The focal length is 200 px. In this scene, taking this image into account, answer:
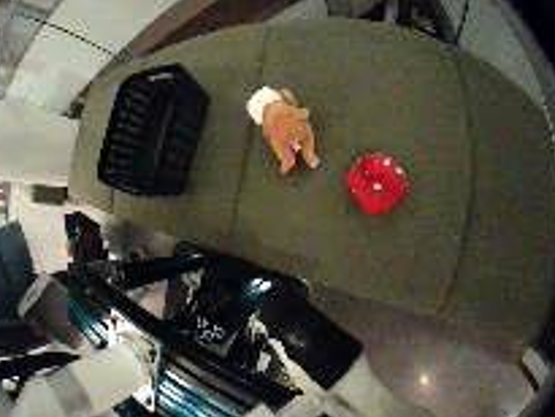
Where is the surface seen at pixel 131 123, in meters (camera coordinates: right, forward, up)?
(-0.477, 0.550, 0.314)

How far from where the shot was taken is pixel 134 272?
0.356 meters

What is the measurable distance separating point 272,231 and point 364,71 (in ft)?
1.550

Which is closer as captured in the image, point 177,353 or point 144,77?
point 177,353

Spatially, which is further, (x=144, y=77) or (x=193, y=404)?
(x=144, y=77)

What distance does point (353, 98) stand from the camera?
465 mm

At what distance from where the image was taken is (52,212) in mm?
1699

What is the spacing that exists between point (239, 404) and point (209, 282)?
481 mm

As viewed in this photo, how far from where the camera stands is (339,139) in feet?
1.537

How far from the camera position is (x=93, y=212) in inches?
53.50

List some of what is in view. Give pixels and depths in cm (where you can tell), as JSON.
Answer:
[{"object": "black container", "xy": [152, 125], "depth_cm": 60.1}, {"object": "red toy", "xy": [374, 182], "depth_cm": 39.7}, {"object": "wide olive-green table", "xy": [437, 112]}]

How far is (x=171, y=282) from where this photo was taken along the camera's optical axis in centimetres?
68.1

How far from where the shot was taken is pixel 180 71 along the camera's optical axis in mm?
453

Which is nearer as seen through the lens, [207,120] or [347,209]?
[347,209]

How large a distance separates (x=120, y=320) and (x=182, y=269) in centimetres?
27.0

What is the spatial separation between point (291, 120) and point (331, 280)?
0.352m

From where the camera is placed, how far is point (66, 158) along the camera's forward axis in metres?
0.923

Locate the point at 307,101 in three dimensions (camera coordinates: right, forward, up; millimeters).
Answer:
(85, 493, 266)
